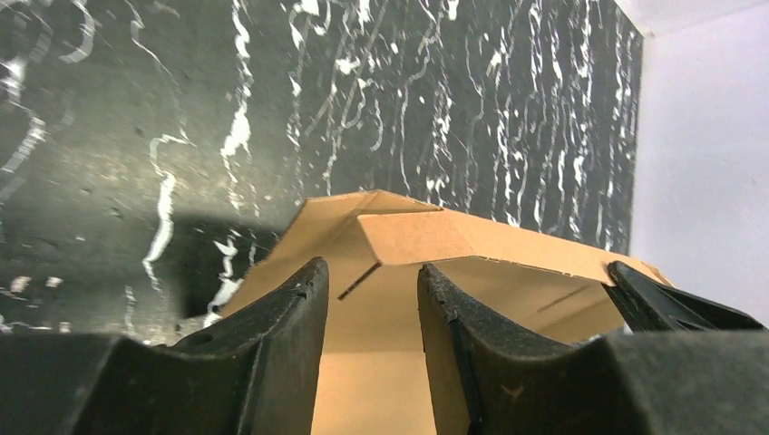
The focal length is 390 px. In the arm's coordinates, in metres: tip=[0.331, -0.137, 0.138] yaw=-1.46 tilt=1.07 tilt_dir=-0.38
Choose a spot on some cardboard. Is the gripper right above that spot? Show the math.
Cardboard: at (380, 233)
Spot straight below the gripper: (243, 251)
Offset right in the picture ≈ 0.002 m
Offset up in the picture ≈ 0.013 m
Picture right, in the arm's axes = (cos(yaw), sin(yaw)) = (cos(-1.46), sin(-1.46)) = (0.111, -0.994)
Picture up, in the arm's axes = (-sin(yaw), cos(yaw)) = (0.994, 0.111)
Move = offset right × picture right + offset up × picture up = 0.002 × (0.111, -0.994) + 0.013 × (0.994, 0.111) = (0.013, -0.001) m
Target = tip + move = (0.331, -0.137) + (0.013, -0.001) = (0.344, -0.138) m
Length of the move = √(0.013² + (-0.001)²) = 0.013 m
Lined up (within 0.02 m)? 0.013 < 0.02, so yes
